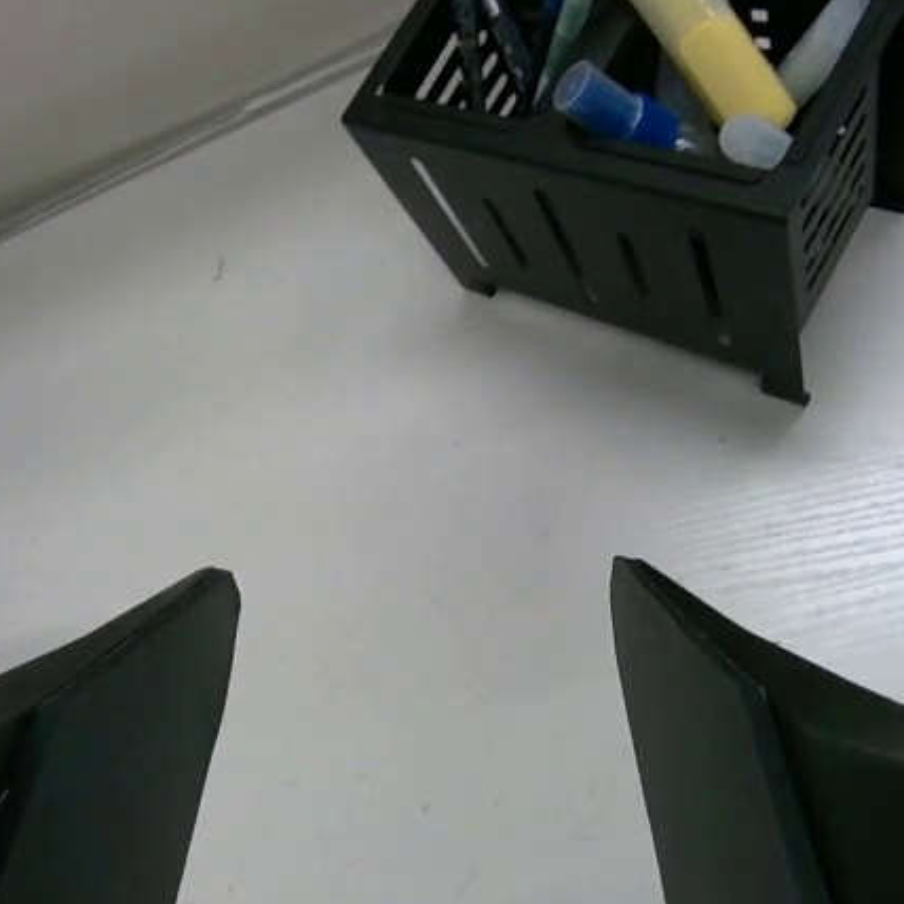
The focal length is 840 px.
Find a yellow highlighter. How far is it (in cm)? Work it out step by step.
Pixel: (681, 3)
Edge pixels: (675, 59), (736, 17)
Size in the image = √((736 − 675)² + (59 − 17)²) = 74 px
Actual size ≈ 2.3 cm
Distance = focal length × actual size ÷ size in the image = 840 × 2.3 ÷ 74 = 26.1 cm
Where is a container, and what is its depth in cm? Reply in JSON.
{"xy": [698, 252], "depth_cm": 28.2}
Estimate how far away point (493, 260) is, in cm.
39.4
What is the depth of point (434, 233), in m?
0.395
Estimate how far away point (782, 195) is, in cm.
24.2
